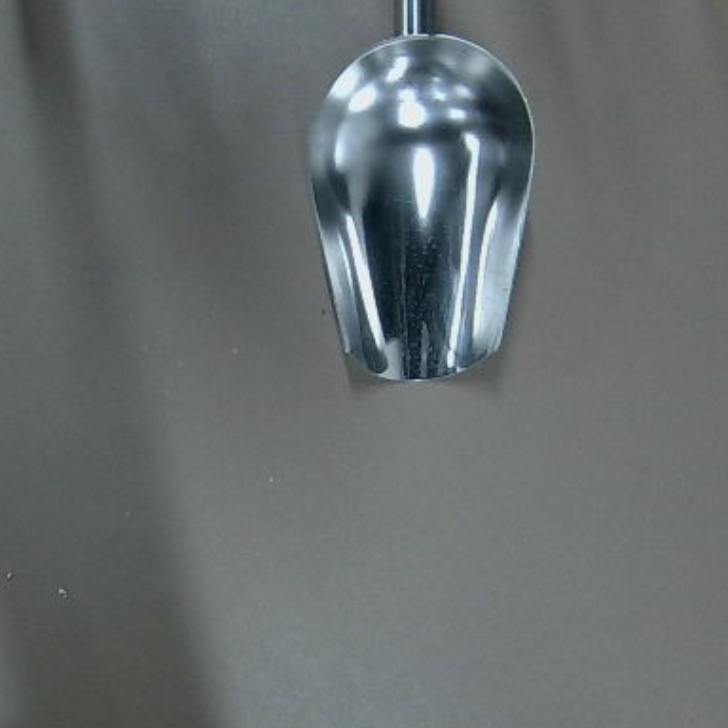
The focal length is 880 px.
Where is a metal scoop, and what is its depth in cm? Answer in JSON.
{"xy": [423, 141], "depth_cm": 38.1}
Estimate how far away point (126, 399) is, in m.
0.421
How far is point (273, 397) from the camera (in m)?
0.417
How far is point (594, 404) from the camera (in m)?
0.407
